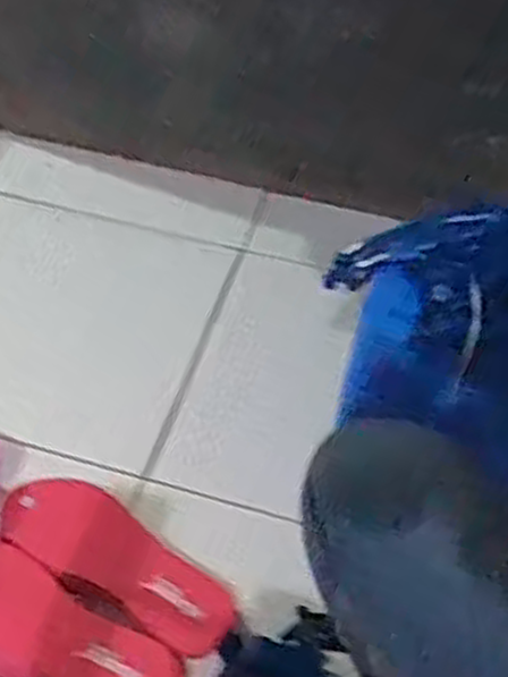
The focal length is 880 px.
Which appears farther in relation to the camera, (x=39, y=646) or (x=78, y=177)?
(x=78, y=177)

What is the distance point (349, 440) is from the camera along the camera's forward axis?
0.612 m

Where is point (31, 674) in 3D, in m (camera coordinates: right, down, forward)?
(-0.197, 0.297, 0.753)

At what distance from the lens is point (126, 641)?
2.488ft

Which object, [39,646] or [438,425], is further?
[39,646]

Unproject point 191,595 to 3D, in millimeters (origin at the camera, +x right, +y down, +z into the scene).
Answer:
(-57, 232, 784)

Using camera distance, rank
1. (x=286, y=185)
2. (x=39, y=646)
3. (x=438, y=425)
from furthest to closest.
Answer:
(x=286, y=185) > (x=39, y=646) > (x=438, y=425)

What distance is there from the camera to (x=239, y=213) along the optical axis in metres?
1.214

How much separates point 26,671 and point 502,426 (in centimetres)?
46.0

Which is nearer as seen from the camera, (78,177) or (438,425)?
(438,425)

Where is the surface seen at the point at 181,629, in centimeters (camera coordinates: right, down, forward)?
(-6.3, 25.7, 76.4)

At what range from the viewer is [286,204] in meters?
1.211

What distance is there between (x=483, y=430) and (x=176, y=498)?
37.1 cm

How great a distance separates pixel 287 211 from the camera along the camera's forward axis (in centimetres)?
121.5

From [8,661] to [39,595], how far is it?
0.205 ft

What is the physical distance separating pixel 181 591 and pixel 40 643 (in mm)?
135

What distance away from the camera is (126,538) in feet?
2.660

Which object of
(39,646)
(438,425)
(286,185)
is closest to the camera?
(438,425)

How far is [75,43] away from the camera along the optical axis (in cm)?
118.6

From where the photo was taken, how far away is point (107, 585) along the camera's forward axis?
0.783 meters

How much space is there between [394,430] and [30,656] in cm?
39.5

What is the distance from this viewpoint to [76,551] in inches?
31.36

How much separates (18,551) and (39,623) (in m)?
0.068
